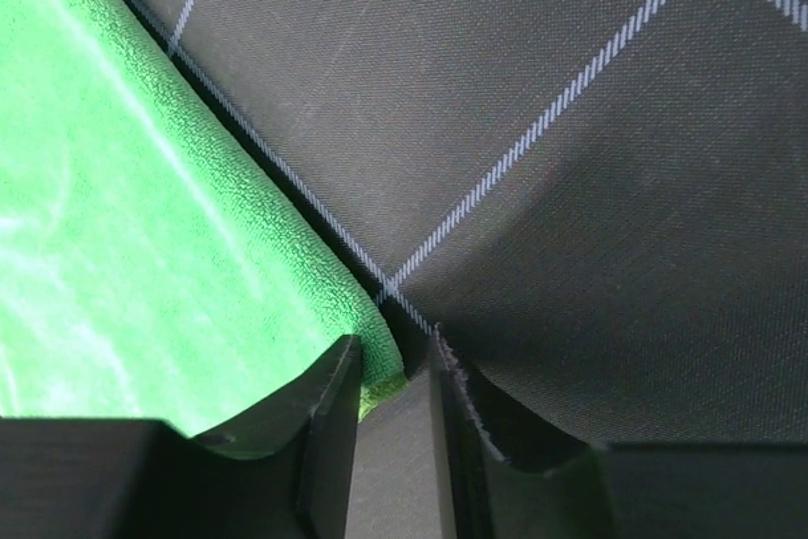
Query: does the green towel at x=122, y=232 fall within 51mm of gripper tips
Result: no
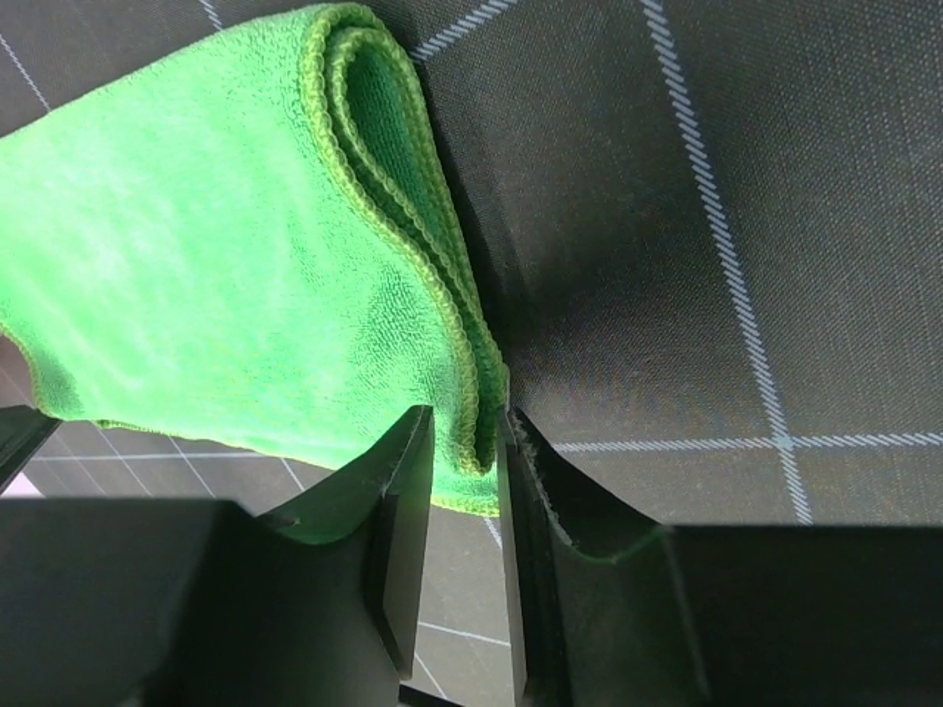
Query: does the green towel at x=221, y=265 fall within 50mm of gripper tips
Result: no
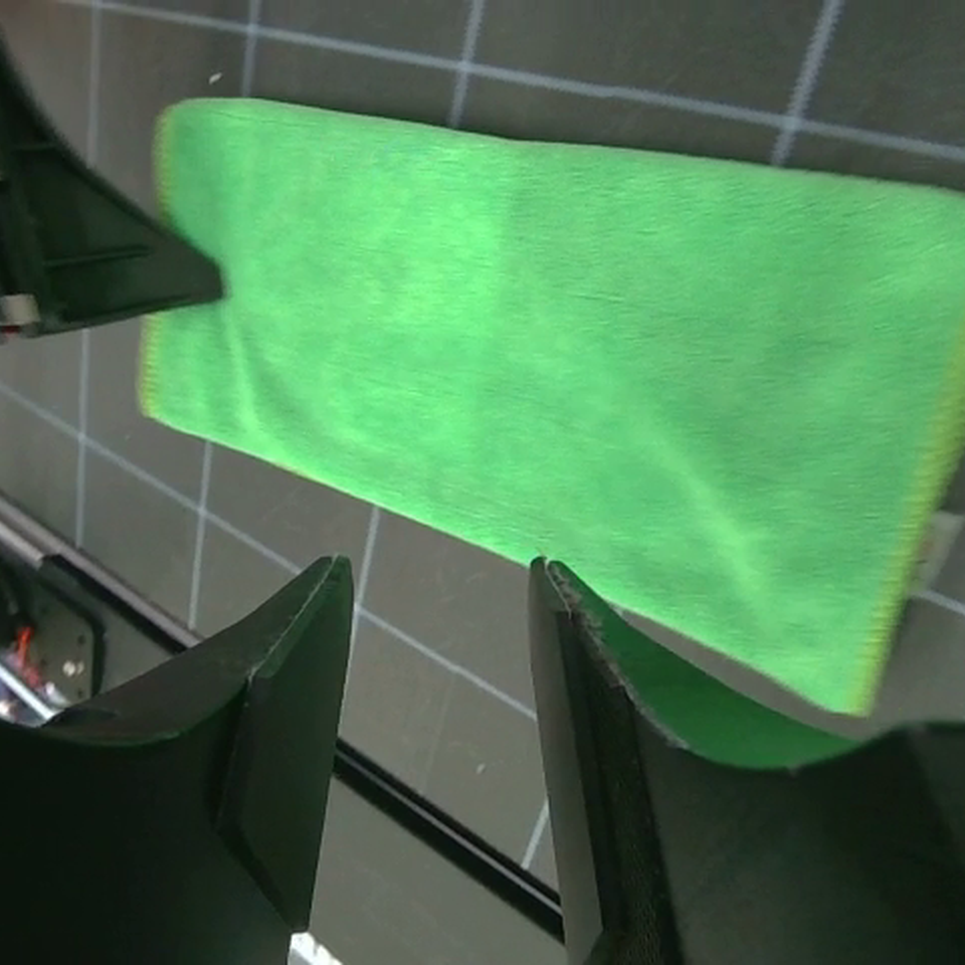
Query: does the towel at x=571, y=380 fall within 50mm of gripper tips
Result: no
